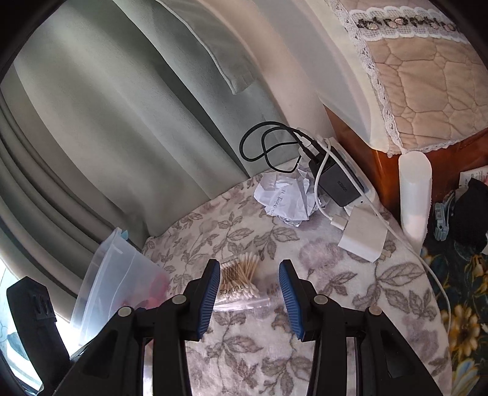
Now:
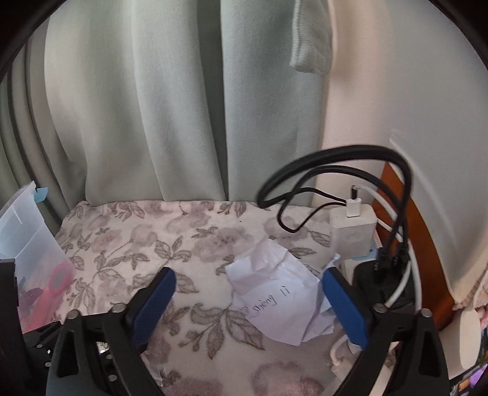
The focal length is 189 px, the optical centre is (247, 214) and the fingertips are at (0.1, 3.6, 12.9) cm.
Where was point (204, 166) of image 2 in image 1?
[225, 164]
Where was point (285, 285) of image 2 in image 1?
[282, 189]
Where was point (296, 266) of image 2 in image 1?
[283, 179]
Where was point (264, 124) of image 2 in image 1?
[243, 124]
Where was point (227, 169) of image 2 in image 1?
[239, 159]
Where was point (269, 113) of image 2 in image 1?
[242, 117]
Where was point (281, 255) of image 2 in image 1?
[274, 177]
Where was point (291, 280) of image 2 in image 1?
[283, 185]
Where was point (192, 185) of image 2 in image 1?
[224, 179]
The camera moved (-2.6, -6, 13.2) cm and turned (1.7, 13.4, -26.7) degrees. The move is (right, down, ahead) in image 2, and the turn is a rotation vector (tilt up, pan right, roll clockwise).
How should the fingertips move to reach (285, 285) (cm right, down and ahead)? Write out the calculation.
Match in image 1: (282, 189)
Lens distortion: small
With the camera's turn undone = (282, 189) rotated by (-1.7, -13.4, 26.7) degrees = (245, 203)
Disparity in y = 203 - 285 = -82 px
Pixels from centre = 203 - 214 = -11 px
Depth = (focal length × move down - pixels from centre × move ahead) / disparity = (189 × (-6) - (-11) × 13.2) / (-82) = (-1134 - (-145.2)) / (-82) = -988.8 / (-82) = 12.1 cm
Right of the camera ≈ 2.6 cm
Down from the camera ≈ 4.8 cm
From the fingertips = (right, down, depth) - fingertips = (2.6, 4.8, 12.1) - (0.1, 3.6, 12.9) = (2.5, 1.2, -0.8) cm
Would the fingertips close on that exact spot? maybe
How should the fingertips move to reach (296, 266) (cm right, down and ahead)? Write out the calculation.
Match in image 1: (283, 179)
Lens distortion: small
With the camera's turn undone = (283, 179) rotated by (-1.7, -13.4, 26.7) degrees = (250, 195)
Disparity in y = 195 - 266 = -71 px
Pixels from centre = 195 - 214 = -19 px
Depth = (focal length × move down - pixels from centre × move ahead) / disparity = (189 × (-6) - (-19) × 13.2) / (-71) = (-1134 - (-250.8)) / (-71) = -883.2 / (-71) = 12.4 cm
Right of the camera ≈ 3.4 cm
Down from the camera ≈ 3.6 cm
From the fingertips = (right, down, depth) - fingertips = (3.4, 3.6, 12.4) - (0.1, 3.6, 12.9) = (3.3, 0.0, -0.5) cm
Would the fingertips close on that exact spot? maybe
